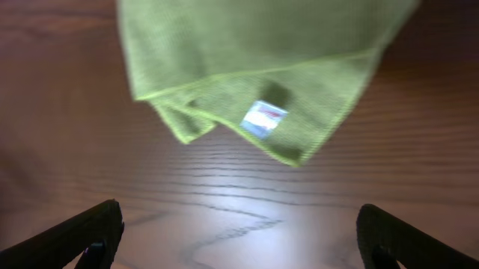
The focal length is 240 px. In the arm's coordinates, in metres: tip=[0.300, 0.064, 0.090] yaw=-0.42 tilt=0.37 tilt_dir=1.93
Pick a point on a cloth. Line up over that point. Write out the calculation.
Cloth: pixel (221, 54)
Going straight down, the gripper lands at: (271, 156)
Error right in the picture ≈ -0.025 m
Error up in the picture ≈ 0.072 m
Picture right, in the arm's axes = (cos(yaw), sin(yaw)) = (cos(-0.42), sin(-0.42)) = (0.913, -0.408)
Picture up, in the arm's axes = (-sin(yaw), cos(yaw)) = (0.408, 0.913)
Move = error right * picture right + error up * picture up = -0.025 * (0.913, -0.408) + 0.072 * (0.408, 0.913) = (0.007, 0.076) m
New position = tip + move = (0.300, 0.064) + (0.007, 0.076) = (0.307, 0.140) m
Length of the move = sqrt(0.007^2 + 0.076^2) = 0.076 m
Lined up before moving (within 0.02 m)? 0.076 >= 0.02, so no
